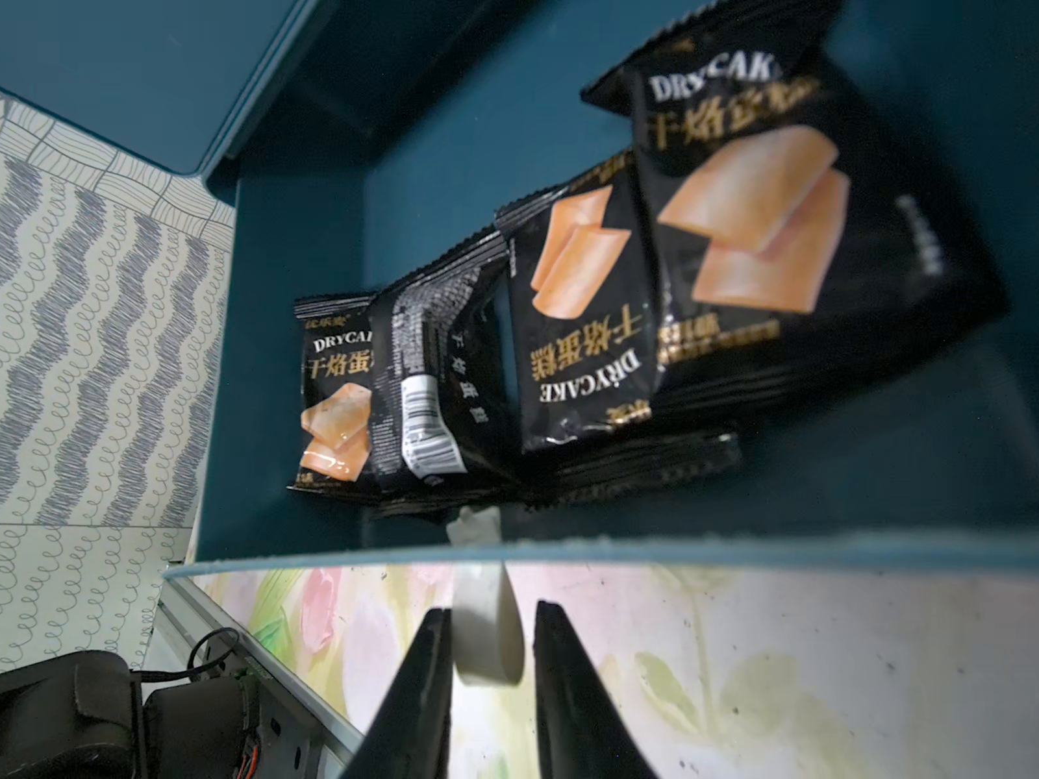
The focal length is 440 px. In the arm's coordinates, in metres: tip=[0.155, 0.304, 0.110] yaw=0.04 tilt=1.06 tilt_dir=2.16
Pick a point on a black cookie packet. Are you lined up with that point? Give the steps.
Black cookie packet: at (579, 285)
Spot straight below the gripper: (491, 630)
Offset right in the image ≈ 0.027 m
Offset up in the image ≈ 0.071 m
Image right, in the arm's axes = (cos(yaw), sin(yaw)) = (cos(0.04), sin(0.04)) = (0.999, 0.040)
Image up, in the arm's axes = (-sin(yaw), cos(yaw)) = (-0.040, 0.999)
Move = offset right × image right + offset up × image up = 0.027 × (0.999, 0.040) + 0.071 × (-0.040, 0.999) = (0.024, 0.072) m
Goal = tip + move = (0.155, 0.304) + (0.024, 0.072) = (0.179, 0.376) m
Length of the move = √(0.024² + 0.072²) = 0.076 m
Lined up (within 0.02 m)? 0.076 ≥ 0.02, so no
